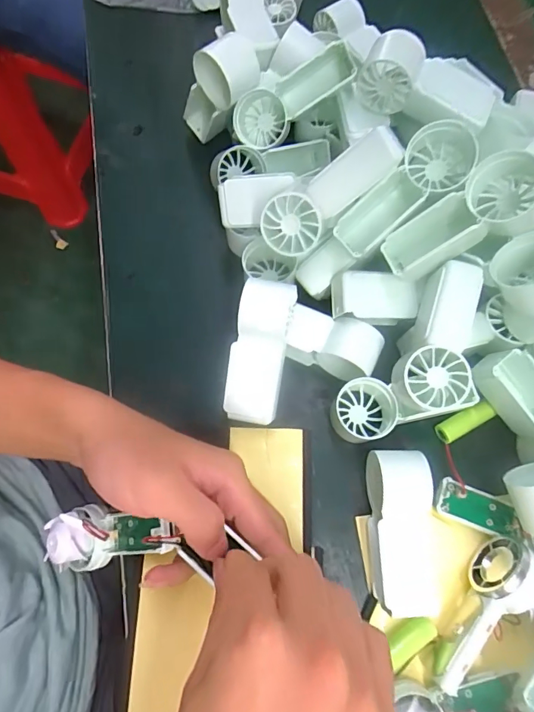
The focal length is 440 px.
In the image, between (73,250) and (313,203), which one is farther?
(73,250)

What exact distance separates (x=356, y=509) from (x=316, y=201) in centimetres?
20.3

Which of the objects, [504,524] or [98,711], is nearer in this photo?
[504,524]

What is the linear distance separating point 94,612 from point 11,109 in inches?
36.43

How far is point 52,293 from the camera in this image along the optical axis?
1.12 m

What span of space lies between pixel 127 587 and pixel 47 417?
0.12 m

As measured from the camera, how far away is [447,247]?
266 mm

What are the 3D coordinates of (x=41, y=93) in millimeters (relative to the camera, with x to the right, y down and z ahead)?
(-588, -684, 1150)

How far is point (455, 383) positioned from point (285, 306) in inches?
4.42

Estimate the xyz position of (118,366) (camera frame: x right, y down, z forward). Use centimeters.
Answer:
(-11.2, 0.8, 33.3)

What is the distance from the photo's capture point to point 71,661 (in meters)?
0.35

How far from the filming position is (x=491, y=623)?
0.824 ft

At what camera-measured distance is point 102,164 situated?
378mm

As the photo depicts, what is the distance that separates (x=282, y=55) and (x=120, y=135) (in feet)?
0.52

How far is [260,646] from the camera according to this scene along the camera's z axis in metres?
0.15

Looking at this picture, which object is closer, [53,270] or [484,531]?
[484,531]

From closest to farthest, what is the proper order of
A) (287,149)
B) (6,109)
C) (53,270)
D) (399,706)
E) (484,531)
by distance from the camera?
1. (399,706)
2. (484,531)
3. (287,149)
4. (6,109)
5. (53,270)

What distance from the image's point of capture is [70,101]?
113.3 cm

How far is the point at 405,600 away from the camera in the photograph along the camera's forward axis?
10.12 inches

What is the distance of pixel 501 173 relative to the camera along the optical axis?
26.7cm

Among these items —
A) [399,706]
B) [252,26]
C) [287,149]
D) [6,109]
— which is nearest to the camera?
[399,706]

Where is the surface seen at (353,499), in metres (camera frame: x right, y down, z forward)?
(0.059, 0.098, 0.300)

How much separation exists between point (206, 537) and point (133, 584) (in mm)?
98
